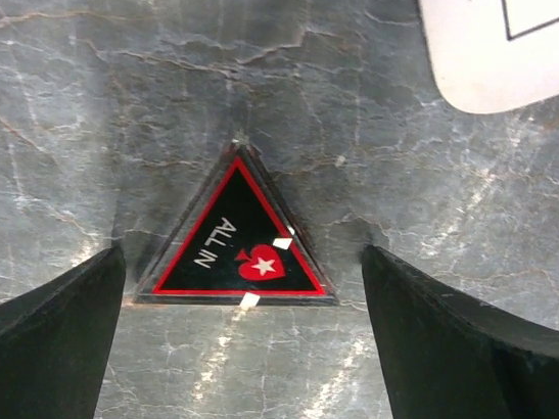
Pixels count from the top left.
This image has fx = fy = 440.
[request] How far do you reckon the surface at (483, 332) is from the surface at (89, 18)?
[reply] My estimate is 0.113 metres.
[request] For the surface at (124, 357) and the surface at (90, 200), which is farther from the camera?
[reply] The surface at (124, 357), it's more distant.
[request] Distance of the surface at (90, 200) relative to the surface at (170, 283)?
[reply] That's roughly 0.038 metres.
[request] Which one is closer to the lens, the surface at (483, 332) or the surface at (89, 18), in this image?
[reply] The surface at (483, 332) is in front.
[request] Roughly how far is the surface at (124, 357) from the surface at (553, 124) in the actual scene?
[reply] About 0.169 metres.
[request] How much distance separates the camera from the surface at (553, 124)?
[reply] It's about 0.132 metres away.
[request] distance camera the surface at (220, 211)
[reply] Around 0.136 metres.
